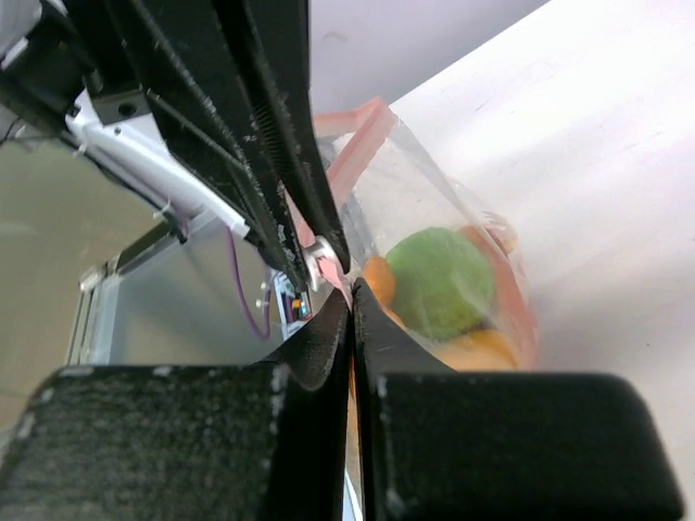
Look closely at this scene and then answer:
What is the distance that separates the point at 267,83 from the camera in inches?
4.99

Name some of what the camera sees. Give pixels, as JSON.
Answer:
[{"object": "smooth green ball", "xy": [440, 280]}]

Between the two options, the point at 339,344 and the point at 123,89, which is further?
the point at 123,89

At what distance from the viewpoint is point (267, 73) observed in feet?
0.413

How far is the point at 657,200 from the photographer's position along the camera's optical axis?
0.413m

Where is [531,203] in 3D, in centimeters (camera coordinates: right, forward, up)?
(20.3, 48.0, 6.7)

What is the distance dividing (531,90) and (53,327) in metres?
1.383

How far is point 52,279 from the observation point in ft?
3.968

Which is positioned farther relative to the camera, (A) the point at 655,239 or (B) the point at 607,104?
(B) the point at 607,104

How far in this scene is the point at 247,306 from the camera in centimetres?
61.6

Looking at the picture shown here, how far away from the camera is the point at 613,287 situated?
1.280ft

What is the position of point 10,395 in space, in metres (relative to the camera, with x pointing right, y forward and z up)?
(-0.963, 1.182, -0.374)

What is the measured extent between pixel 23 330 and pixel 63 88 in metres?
1.217

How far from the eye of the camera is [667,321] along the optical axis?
354 millimetres

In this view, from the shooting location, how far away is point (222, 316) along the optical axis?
630 mm

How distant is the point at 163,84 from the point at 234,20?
41mm

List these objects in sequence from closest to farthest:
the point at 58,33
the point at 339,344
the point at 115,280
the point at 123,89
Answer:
the point at 339,344 → the point at 123,89 → the point at 58,33 → the point at 115,280

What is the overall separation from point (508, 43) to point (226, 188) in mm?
650
